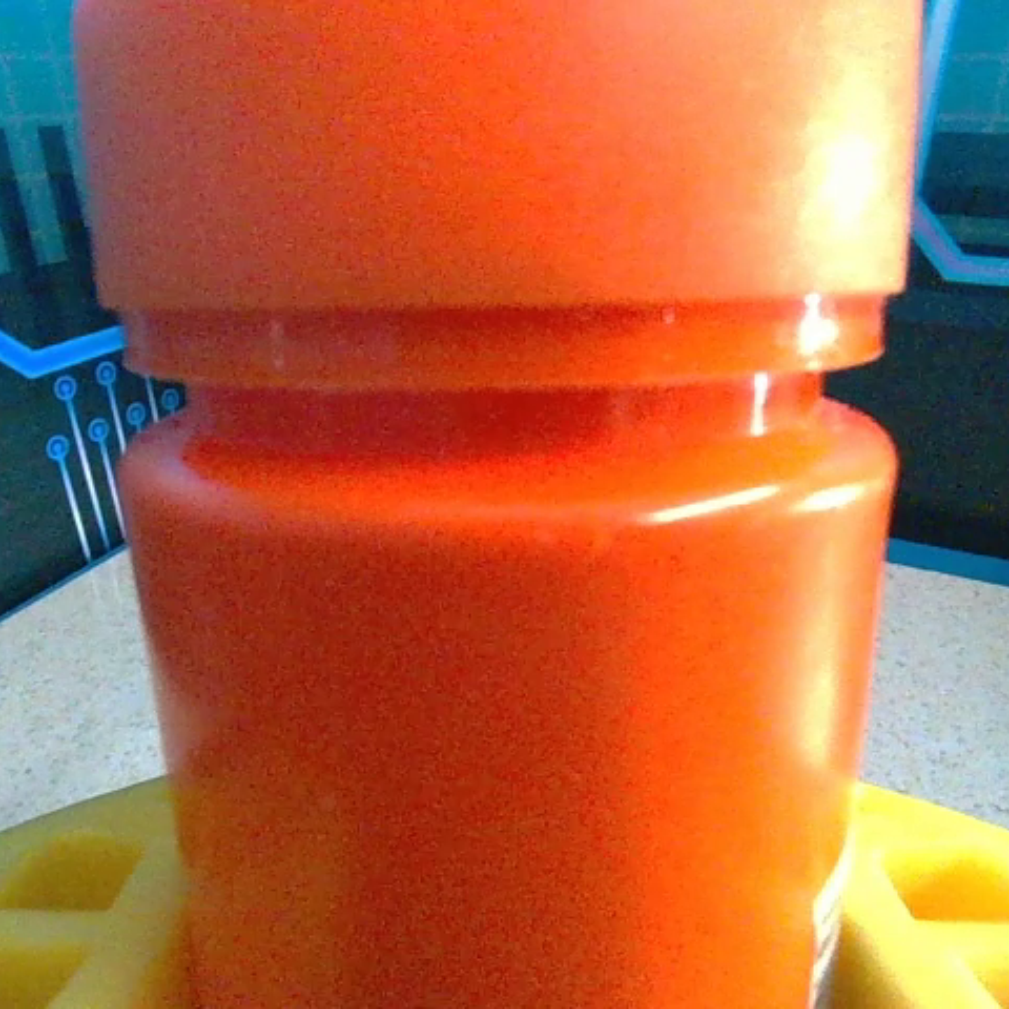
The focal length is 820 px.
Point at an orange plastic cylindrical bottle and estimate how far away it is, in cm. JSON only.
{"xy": [509, 513], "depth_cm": 4.4}
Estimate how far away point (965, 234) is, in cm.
55.5
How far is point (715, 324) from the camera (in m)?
0.046
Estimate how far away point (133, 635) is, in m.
0.531
